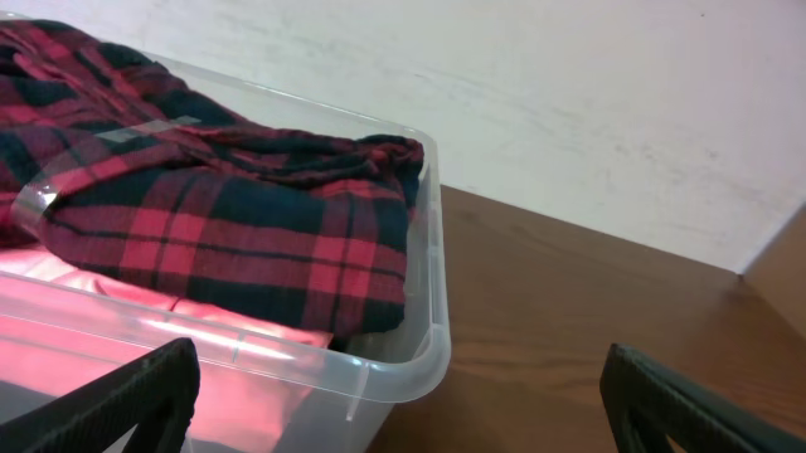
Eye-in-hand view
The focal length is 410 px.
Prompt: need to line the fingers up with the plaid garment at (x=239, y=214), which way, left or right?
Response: Left.

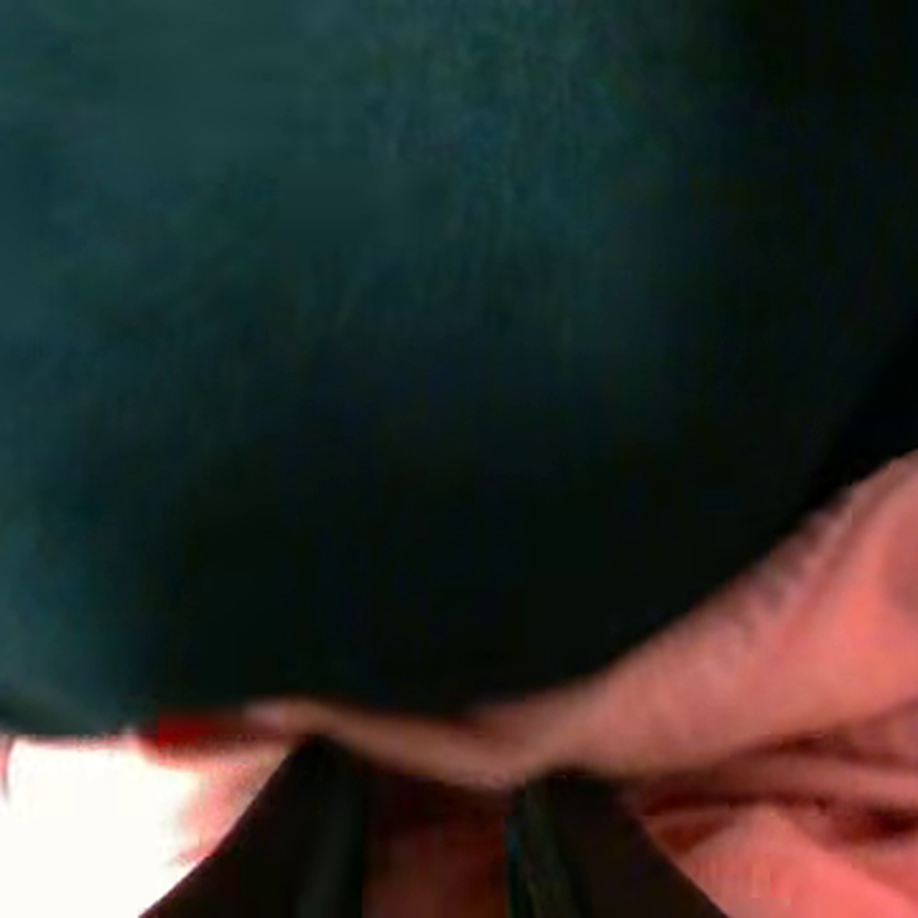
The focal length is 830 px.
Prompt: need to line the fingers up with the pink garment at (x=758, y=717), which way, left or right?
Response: Right.

